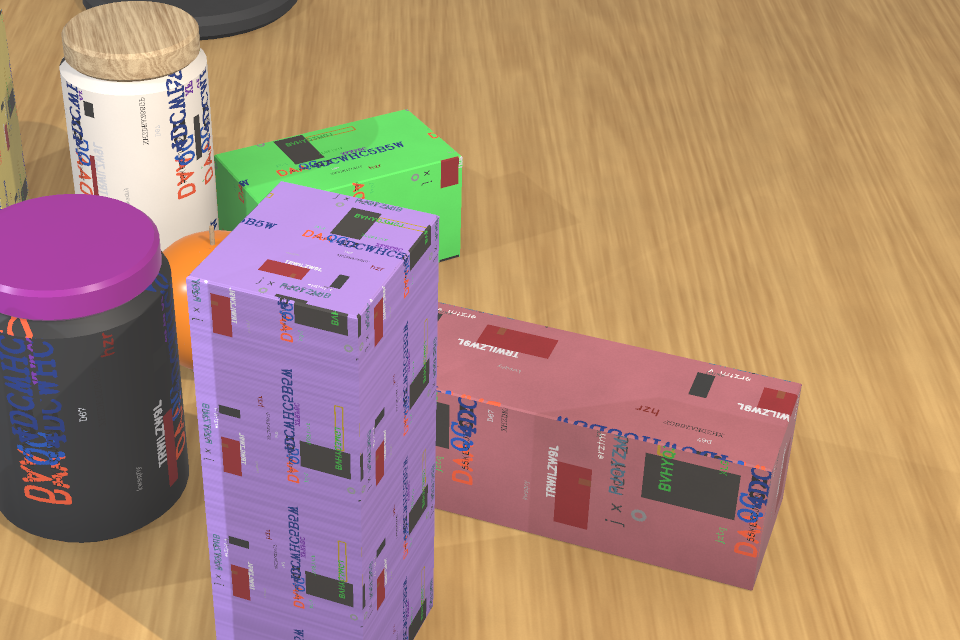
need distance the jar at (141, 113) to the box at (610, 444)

29.7 centimetres.

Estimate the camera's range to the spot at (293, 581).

64.2 centimetres.

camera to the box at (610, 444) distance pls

72.7 centimetres.

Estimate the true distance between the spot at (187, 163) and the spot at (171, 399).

16.9 centimetres.

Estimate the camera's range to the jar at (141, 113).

83.8 centimetres.

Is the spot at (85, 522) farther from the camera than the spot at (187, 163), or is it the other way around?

The spot at (187, 163).

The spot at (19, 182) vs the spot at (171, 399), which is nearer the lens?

The spot at (171, 399).

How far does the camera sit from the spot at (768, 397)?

74.7 centimetres.

